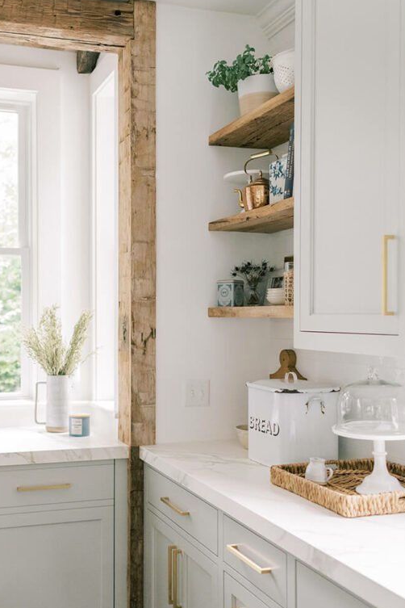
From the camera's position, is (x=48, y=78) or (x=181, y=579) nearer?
(x=181, y=579)

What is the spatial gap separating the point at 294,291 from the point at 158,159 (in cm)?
93

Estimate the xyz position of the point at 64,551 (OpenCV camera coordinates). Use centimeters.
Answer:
(-52, 94, 271)

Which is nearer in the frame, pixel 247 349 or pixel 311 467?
pixel 311 467

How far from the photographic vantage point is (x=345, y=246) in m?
1.94

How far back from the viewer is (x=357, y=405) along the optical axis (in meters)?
2.03

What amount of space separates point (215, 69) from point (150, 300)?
3.03ft

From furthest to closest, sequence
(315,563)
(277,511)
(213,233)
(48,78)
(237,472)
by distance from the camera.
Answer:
(48,78) > (213,233) > (237,472) > (277,511) > (315,563)

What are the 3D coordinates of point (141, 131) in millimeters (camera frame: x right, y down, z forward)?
(-237, -666, 2841)

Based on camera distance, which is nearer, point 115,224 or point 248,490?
point 248,490

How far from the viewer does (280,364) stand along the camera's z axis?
9.60ft

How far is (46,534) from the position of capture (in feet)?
8.81

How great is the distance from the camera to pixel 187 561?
2373 millimetres

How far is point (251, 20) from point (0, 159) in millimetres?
1351

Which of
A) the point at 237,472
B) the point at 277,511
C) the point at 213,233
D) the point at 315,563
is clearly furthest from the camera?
the point at 213,233

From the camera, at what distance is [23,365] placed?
3.50m

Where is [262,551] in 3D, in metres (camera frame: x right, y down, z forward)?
(0.15, 0.63, 1.85)

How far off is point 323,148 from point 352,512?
967 mm

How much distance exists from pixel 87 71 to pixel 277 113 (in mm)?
1412

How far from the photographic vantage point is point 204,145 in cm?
295

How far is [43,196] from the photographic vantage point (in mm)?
3499

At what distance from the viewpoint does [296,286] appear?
218cm

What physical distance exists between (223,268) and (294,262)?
32.5 inches
